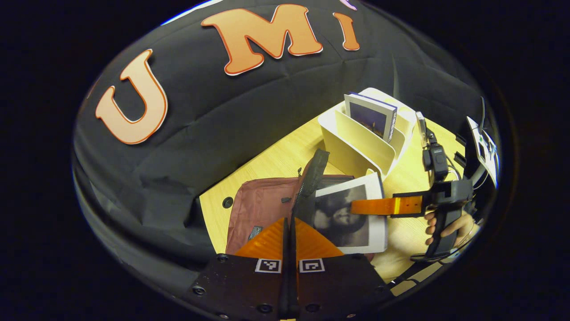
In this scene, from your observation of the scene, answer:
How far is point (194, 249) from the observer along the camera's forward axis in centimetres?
42.3

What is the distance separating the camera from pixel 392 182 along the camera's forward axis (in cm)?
36.4

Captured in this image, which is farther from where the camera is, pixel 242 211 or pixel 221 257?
pixel 242 211

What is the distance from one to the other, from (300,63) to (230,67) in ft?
0.81

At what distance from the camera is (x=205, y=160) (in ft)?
1.59

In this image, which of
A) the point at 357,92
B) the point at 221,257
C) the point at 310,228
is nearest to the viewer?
the point at 221,257

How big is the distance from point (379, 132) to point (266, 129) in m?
0.41

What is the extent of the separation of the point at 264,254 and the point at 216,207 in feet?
1.85

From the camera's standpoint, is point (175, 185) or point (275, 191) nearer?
point (275, 191)

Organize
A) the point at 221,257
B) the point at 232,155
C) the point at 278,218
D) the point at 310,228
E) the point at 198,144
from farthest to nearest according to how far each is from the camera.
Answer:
the point at 232,155 → the point at 198,144 → the point at 278,218 → the point at 310,228 → the point at 221,257

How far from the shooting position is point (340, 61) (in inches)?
17.82

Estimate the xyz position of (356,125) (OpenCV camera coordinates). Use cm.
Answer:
(21.5, -12.5, 37.0)

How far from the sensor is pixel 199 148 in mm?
434

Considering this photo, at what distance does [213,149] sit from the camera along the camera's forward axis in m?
0.47

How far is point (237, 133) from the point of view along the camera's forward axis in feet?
1.61

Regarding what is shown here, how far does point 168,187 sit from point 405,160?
3.097 feet

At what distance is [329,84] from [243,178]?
24.69 inches

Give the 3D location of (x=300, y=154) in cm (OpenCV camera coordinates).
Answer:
(6.9, -3.9, 58.7)

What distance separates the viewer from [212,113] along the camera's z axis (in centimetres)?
37.8

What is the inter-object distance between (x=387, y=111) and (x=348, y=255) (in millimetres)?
352

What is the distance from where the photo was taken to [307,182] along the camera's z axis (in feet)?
0.52

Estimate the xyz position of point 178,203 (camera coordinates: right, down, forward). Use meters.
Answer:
(-0.457, 0.201, 0.475)

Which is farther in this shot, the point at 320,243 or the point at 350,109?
the point at 350,109
